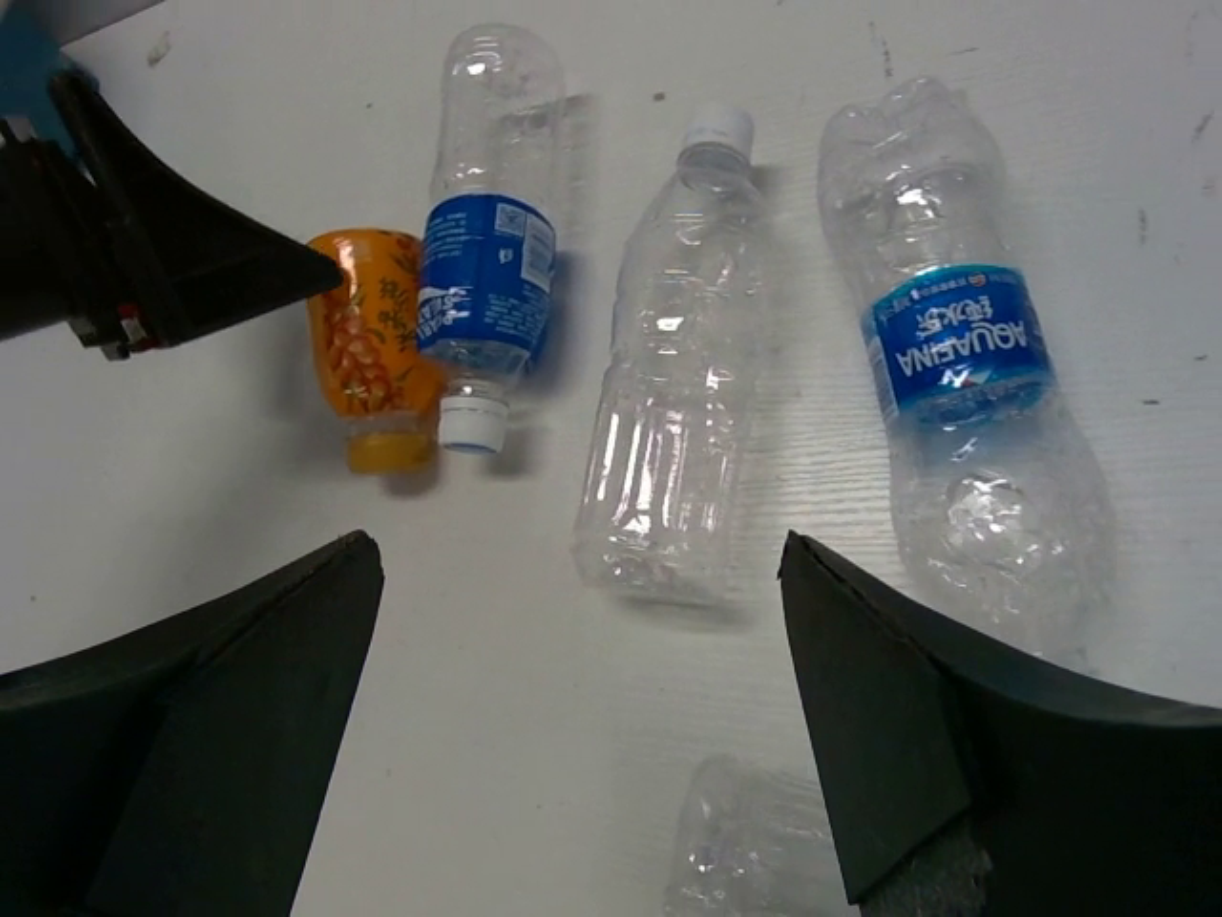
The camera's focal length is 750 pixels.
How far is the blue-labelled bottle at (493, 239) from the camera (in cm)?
35.4
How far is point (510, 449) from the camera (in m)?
0.378
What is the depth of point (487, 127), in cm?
36.1
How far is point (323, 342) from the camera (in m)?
0.360
